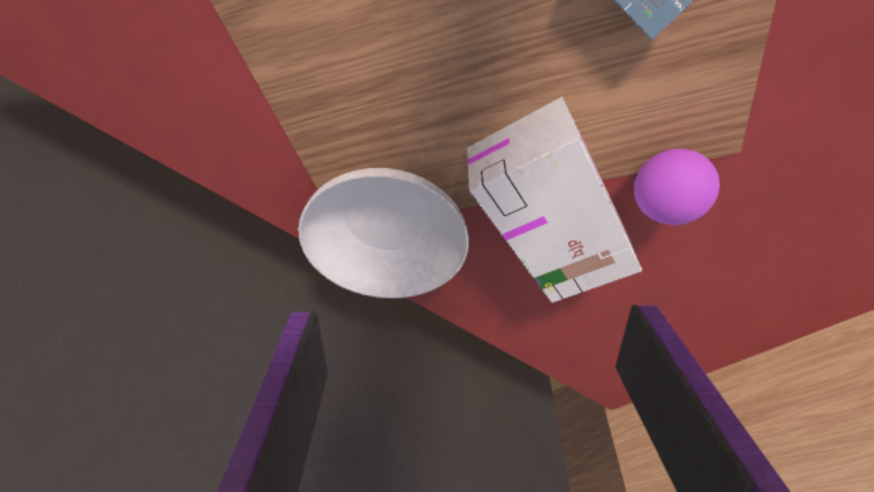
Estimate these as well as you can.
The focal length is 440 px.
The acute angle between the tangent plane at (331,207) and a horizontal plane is 27 deg.
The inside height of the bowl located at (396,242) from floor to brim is 1.5 in.
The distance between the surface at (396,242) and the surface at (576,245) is 7.6 in.
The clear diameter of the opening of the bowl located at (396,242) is 6.4 in.
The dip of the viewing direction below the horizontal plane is 46 deg.
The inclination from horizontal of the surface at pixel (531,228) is 0 deg.
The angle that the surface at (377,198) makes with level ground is 0 deg.
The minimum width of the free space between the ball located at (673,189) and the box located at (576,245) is 0.8 in.
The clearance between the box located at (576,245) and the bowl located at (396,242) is 1.2 in.
